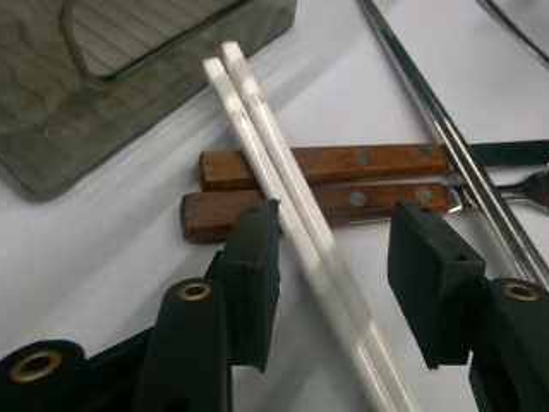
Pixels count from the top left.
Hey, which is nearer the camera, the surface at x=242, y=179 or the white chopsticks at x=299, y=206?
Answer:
The white chopsticks at x=299, y=206
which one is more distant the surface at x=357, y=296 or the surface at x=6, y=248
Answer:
The surface at x=6, y=248
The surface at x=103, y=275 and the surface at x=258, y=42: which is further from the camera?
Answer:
The surface at x=258, y=42
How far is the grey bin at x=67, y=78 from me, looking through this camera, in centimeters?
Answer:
~10.9 centimeters
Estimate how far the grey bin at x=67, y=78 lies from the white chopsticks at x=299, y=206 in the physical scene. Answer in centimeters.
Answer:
~7.5 centimeters
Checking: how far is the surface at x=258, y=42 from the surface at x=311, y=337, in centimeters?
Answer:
~13.3 centimeters
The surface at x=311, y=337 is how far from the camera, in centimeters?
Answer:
~11.9 centimeters
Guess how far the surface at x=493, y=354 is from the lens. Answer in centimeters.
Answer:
~6.2 centimeters
